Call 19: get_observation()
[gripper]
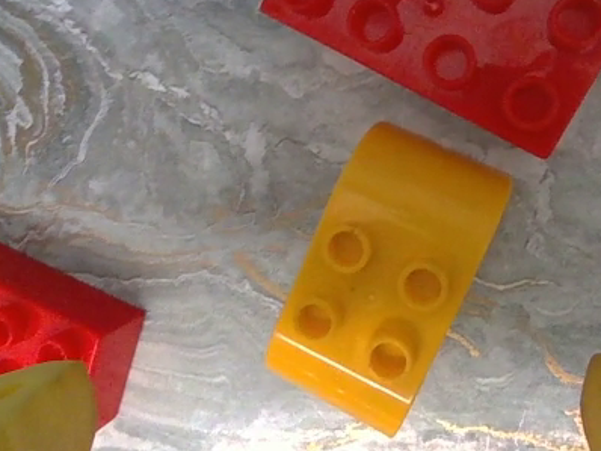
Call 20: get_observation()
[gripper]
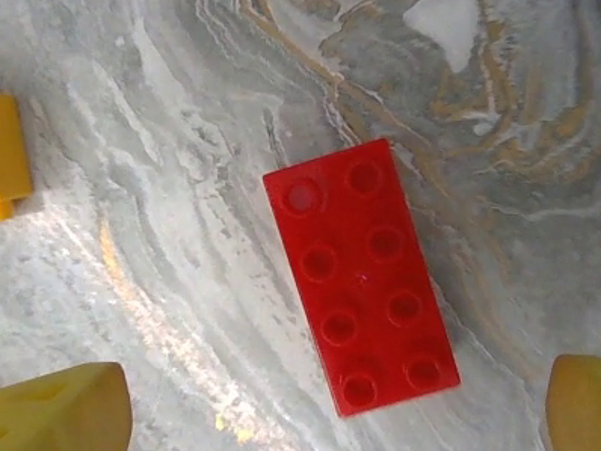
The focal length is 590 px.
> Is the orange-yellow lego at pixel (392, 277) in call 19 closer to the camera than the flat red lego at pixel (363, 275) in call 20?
Yep.
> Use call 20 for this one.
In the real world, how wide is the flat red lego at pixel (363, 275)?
3.1 cm.
